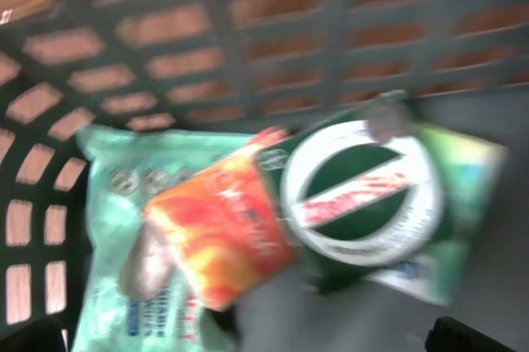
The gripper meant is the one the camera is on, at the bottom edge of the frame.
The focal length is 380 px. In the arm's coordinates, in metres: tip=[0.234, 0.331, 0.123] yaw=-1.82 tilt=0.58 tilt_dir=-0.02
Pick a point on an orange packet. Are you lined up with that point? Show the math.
Orange packet: pixel (211, 216)
Spot straight below the gripper: (266, 293)
Offset right in the picture ≈ -0.020 m
Offset up in the picture ≈ 0.036 m
Picture right, in the arm's axes = (cos(yaw), sin(yaw)) = (cos(-1.82), sin(-1.82)) = (-0.247, -0.969)
Picture up, in the arm's axes = (-sin(yaw), cos(yaw)) = (0.969, -0.247)
Move = offset right · picture right + offset up · picture up = -0.020 · (-0.247, -0.969) + 0.036 · (0.969, -0.247) = (0.040, 0.010) m
New position = tip + move = (0.234, 0.331) + (0.040, 0.010) = (0.274, 0.341) m
Length of the move = √(0.040² + 0.010²) = 0.041 m
Lined up (within 0.02 m)? 0.041 ≥ 0.02, so no
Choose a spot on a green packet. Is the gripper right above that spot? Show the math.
Green packet: pixel (138, 335)
Spot straight below the gripper: (266, 293)
Offset right in the picture ≈ -0.058 m
Offset up in the picture ≈ -0.018 m
Picture right, in the arm's axes = (cos(yaw), sin(yaw)) = (cos(-1.82), sin(-1.82)) = (-0.247, -0.969)
Picture up, in the arm's axes = (-sin(yaw), cos(yaw)) = (0.969, -0.247)
Move = offset right · picture right + offset up · picture up = -0.058 · (-0.247, -0.969) + (-0.018) · (0.969, -0.247) = (-0.003, 0.061) m
New position = tip + move = (0.234, 0.331) + (-0.003, 0.061) = (0.231, 0.392) m
Length of the move = √((-0.003)² + 0.061²) = 0.061 m
Lined up (within 0.02 m)? 0.061 ≥ 0.02, so no
